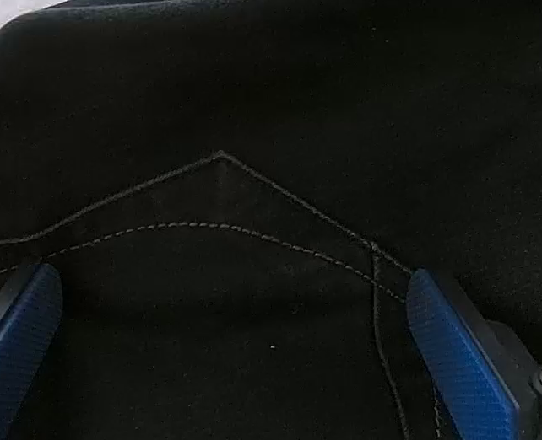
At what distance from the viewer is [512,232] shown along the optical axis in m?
0.132

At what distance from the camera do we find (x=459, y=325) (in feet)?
0.335

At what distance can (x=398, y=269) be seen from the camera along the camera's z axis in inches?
5.26

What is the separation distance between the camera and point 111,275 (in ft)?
0.416

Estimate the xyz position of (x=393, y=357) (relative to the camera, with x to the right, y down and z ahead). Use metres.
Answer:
(0.031, 0.035, 0.126)

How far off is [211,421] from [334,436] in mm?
29

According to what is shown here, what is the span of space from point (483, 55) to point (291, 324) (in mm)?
93

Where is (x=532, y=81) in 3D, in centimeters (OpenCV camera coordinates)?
(7.9, -3.9, 13.8)

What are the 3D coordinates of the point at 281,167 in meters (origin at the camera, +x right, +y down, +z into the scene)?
(0.003, -0.014, 0.134)

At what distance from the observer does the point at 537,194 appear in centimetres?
13.3

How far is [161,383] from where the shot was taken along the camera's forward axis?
119 mm

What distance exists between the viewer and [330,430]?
118 mm

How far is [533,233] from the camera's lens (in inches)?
5.17

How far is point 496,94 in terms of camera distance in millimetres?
138

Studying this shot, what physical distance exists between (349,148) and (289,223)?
0.025 meters

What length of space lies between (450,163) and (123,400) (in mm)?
104

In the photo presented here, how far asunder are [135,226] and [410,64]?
0.282 ft
